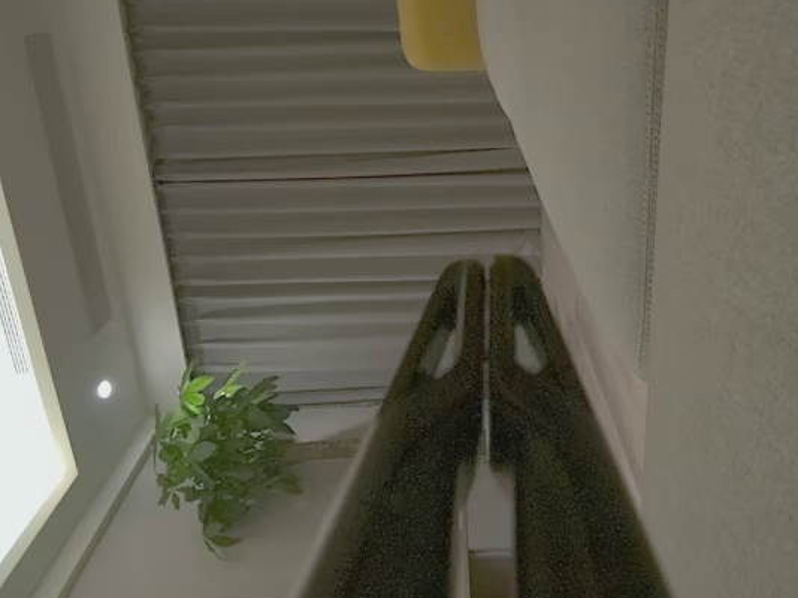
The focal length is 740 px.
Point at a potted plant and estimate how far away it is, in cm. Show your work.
Position in the image: (221, 435)
Opposite edges: (222, 384), (228, 547)
Size in pixels = sqrt((228 - 222)^2 + (547 - 384)^2) = 163 px
True size ≈ 74.6 cm
Depth = focal length * true size / size in pixels = 740 * 74.6 / 163 = 338.7 cm
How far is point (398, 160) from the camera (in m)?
3.92
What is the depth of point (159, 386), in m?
4.29
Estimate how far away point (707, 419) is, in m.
0.32
